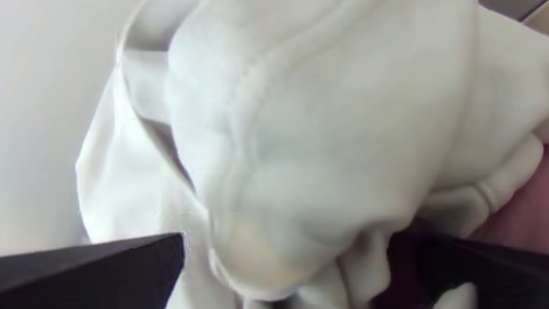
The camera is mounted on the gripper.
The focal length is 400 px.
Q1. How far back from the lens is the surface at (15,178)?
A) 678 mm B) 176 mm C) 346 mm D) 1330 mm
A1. A) 678 mm

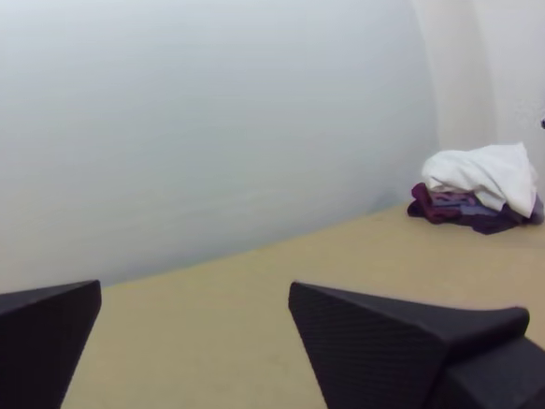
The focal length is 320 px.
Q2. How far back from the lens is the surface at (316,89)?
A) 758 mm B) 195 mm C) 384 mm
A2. A) 758 mm

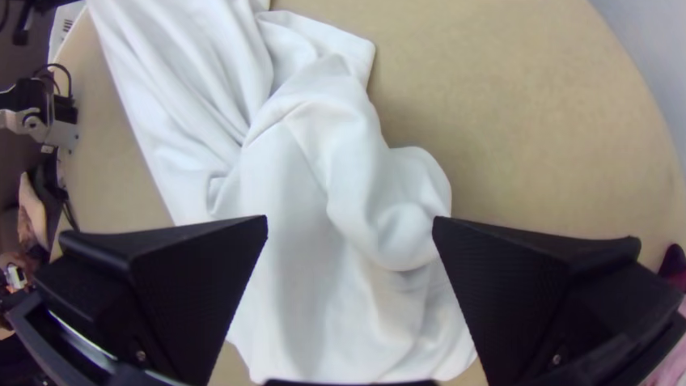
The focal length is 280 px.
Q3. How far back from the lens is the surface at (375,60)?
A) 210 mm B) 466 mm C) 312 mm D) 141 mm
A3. A) 210 mm

